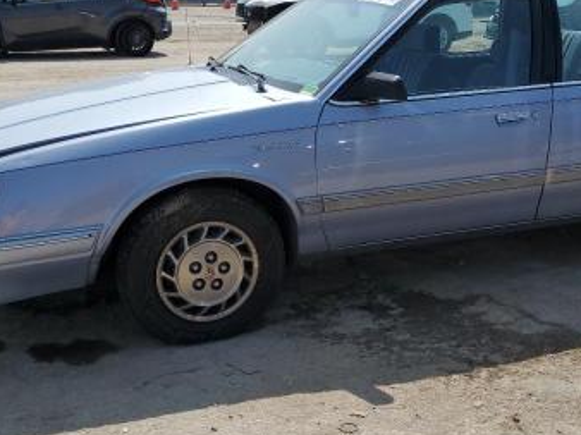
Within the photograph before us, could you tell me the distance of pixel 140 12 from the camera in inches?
633

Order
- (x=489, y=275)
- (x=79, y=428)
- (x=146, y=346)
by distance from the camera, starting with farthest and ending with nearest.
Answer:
1. (x=489, y=275)
2. (x=146, y=346)
3. (x=79, y=428)

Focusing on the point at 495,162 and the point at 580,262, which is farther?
the point at 580,262

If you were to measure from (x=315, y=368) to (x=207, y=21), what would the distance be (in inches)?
949

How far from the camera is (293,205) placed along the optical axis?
13.1ft

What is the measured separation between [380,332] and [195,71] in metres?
1.76

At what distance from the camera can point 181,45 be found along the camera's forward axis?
18.7m

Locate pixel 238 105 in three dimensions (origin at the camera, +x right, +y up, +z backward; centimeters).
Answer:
(-23, 51, -397)

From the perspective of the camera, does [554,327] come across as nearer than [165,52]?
Yes

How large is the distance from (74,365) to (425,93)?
2027 mm

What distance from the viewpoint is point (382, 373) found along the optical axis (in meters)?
3.73

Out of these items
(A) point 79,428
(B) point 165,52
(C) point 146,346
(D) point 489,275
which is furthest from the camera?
(B) point 165,52

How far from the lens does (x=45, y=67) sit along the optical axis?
555 inches

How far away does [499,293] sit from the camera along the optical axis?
180 inches

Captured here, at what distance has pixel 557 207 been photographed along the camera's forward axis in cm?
453

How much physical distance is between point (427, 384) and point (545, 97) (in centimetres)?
166

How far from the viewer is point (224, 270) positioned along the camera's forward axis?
13.0 ft

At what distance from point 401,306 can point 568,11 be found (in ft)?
5.88

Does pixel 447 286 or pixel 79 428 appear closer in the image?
pixel 79 428

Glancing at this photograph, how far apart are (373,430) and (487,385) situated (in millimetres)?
594

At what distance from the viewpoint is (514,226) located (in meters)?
4.48

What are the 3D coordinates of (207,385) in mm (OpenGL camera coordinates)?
(-338, -689, -3660)

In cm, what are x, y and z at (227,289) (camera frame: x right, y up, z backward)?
(-28, -32, -399)
